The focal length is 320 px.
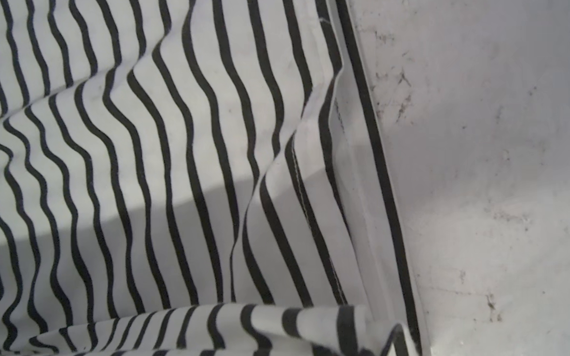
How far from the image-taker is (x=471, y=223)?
0.144 meters

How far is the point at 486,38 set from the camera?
139 millimetres

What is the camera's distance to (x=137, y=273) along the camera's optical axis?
21.5 centimetres

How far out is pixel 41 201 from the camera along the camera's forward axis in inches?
9.43

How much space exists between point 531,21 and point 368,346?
149 millimetres

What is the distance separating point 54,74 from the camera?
23.3cm

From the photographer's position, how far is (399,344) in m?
0.157

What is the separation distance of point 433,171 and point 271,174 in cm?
8.2

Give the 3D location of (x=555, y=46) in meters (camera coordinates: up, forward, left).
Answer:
(0.056, 0.128, -0.123)

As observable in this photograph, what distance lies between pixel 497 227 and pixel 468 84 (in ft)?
0.217

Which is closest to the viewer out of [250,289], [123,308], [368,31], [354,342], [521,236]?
[354,342]

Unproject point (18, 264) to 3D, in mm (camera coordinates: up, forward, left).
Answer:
(-53, 249, 169)

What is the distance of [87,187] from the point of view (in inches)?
8.92

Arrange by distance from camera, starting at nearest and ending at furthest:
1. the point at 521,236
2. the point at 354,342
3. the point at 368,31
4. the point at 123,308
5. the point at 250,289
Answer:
the point at 354,342 → the point at 521,236 → the point at 368,31 → the point at 250,289 → the point at 123,308

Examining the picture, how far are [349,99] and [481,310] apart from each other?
119mm

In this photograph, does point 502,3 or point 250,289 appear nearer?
point 502,3

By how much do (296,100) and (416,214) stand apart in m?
0.084

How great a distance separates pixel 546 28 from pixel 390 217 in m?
0.109

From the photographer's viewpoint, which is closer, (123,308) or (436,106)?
(436,106)

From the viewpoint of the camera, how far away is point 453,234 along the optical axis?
0.147 m

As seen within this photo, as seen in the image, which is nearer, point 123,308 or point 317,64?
point 317,64

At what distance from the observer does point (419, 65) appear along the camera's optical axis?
151mm

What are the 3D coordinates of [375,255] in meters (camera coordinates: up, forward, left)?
(-0.038, 0.161, -0.047)
